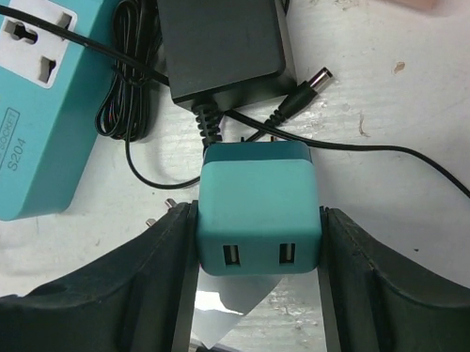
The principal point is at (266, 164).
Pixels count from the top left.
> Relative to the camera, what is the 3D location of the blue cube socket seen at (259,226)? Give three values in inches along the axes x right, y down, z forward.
(-0.1, 0.8, 5.0)
